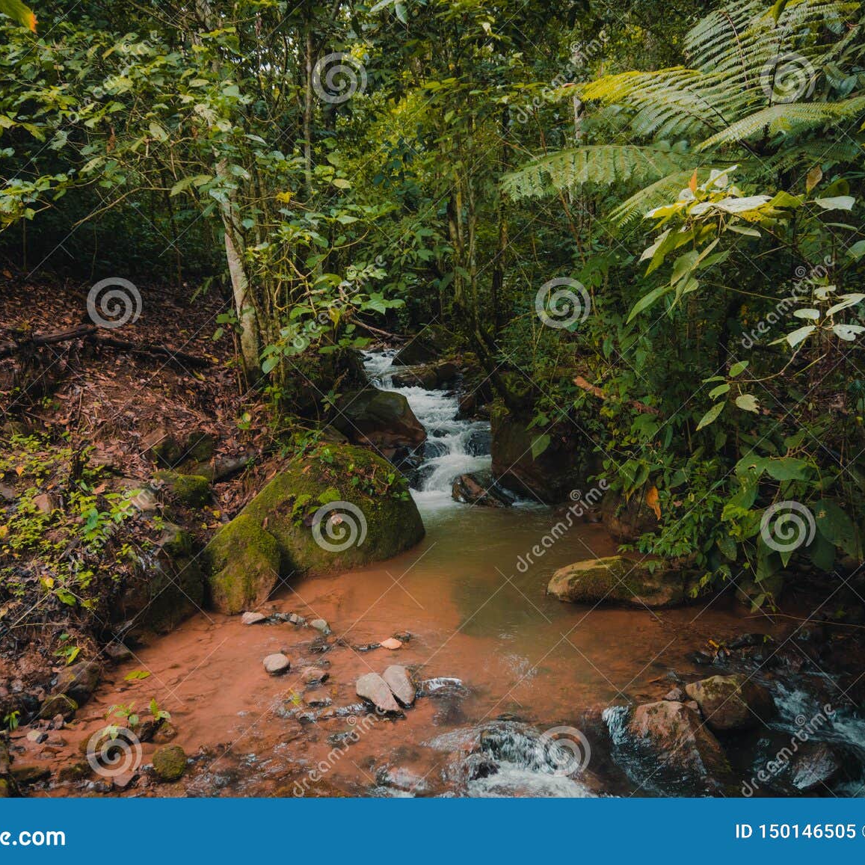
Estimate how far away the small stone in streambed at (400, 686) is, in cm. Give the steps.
Edge pixels: (388, 666), (412, 705)
True span ≈ 28.5 cm
Span in the image = √((412 − 388)² + (705 − 666)²) = 46 px
Focal length ≈ 600 px
Depth = focal length × true span ÷ span in the image = 600 × 28.5 ÷ 46 = 371.7 cm
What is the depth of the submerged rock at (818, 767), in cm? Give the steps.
Edge pixels: (789, 767), (841, 767)
True span ≈ 26.8 cm
Span in the image = 841 − 789 = 52 px
Depth = focal length × true span ÷ span in the image = 600 × 26.8 ÷ 52 = 309.2 cm
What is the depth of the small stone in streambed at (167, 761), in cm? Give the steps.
Edge pixels: (168, 744), (168, 782)
True span ≈ 18.8 cm
Span in the image = 782 − 744 = 38 px
Depth = focal length × true span ÷ span in the image = 600 × 18.8 ÷ 38 = 296.8 cm
